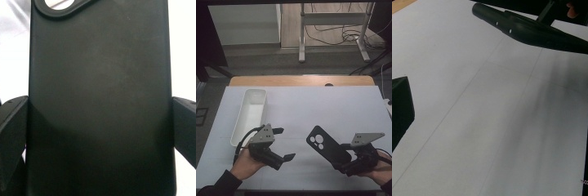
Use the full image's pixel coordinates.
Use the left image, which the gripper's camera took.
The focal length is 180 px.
the point at 174,110 depth value (centimeters)	8.6
the point at 95,115 depth (centimeters)	8.0
the case at 99,102 distance from lens (centimeters)	8.0
